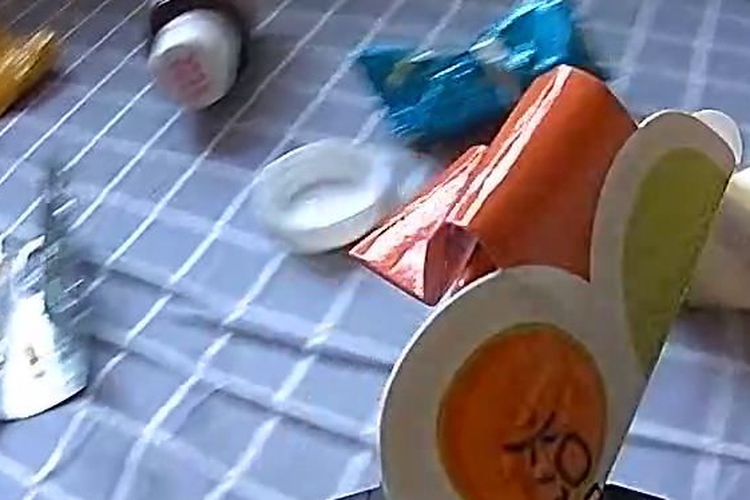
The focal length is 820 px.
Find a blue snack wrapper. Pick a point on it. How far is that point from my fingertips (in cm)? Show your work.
Where the fingertips would meet: at (492, 450), depth ≈ 12.9 cm
Blue snack wrapper: at (439, 96), depth ≈ 26.8 cm
Forward = object depth − fingertip depth = 26.8 − 12.9 = 13.9 cm
Right of the fingertips ≈ -1.6 cm
Down from the fingertips ≈ -7.8 cm
Distance = √(forward² + right² + down²) = √(13.9² + (-1.6)² + (-7.8)²) = 16.0 cm
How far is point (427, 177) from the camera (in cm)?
26.8
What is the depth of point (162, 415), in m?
0.203
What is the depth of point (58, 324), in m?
0.226
